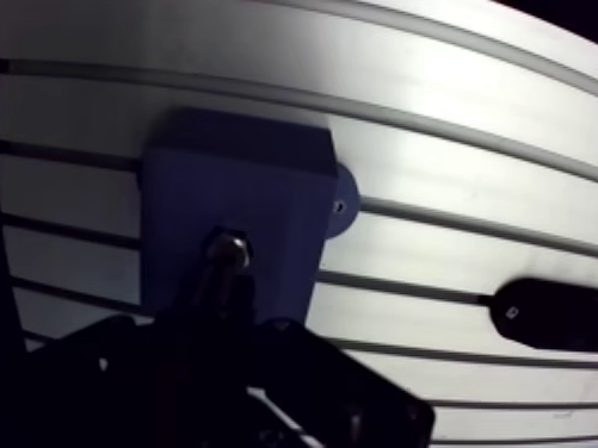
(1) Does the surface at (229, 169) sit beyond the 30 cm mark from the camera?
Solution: No.
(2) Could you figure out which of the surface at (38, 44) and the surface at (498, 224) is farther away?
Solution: surface at (498, 224)
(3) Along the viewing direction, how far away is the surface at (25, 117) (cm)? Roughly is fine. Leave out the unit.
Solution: 23
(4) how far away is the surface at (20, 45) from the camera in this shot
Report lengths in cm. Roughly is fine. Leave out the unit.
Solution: 21
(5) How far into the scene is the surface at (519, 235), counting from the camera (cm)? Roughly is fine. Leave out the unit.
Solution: 26
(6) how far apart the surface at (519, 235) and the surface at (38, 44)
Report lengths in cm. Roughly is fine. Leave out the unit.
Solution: 30
